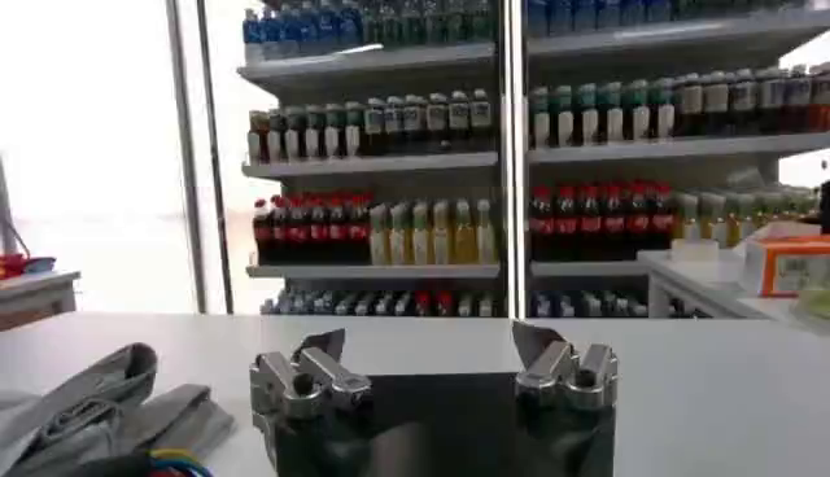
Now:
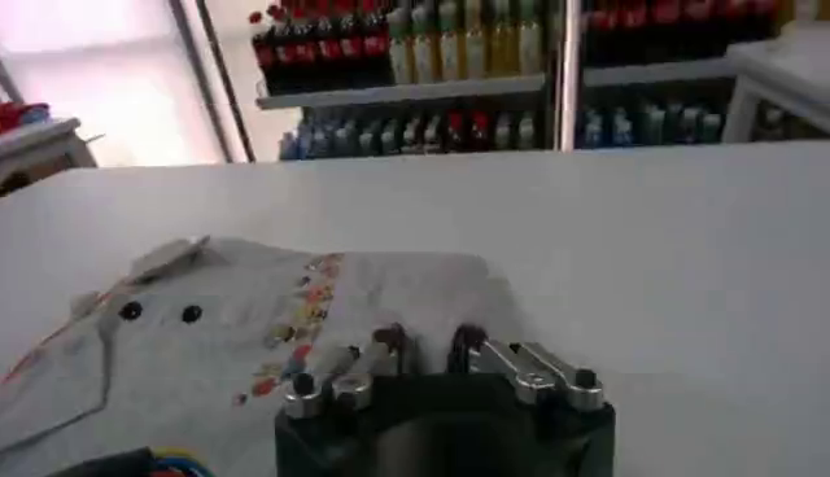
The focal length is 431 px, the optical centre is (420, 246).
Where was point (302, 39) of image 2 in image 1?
[297, 222]
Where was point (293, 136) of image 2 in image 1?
[274, 303]
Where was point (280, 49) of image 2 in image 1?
[276, 229]
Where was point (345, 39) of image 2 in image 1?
[334, 225]
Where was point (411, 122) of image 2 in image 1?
[384, 298]
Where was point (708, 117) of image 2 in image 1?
[637, 307]
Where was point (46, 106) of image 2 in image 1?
[53, 260]
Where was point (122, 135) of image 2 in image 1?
[104, 291]
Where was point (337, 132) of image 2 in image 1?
[316, 302]
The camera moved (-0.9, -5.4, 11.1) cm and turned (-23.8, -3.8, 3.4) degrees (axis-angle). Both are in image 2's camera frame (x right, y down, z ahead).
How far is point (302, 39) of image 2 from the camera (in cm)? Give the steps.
Match in image 1: (297, 222)
Lens distortion: small
Without the rotation = (297, 222) rotated by (23.8, 3.8, -3.4) degrees = (308, 37)
Parallax in x = 308 − 302 = 6 px, too small to triangulate
Depth by eye ≈ 125.5 cm
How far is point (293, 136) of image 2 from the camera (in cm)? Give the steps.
Match in image 1: (274, 303)
Lens distortion: small
Without the rotation = (274, 303) rotated by (23.8, 3.8, -3.4) degrees = (300, 129)
Parallax in x = 300 − 293 = 7 px, too small to triangulate
Depth by eye ≈ 149.7 cm
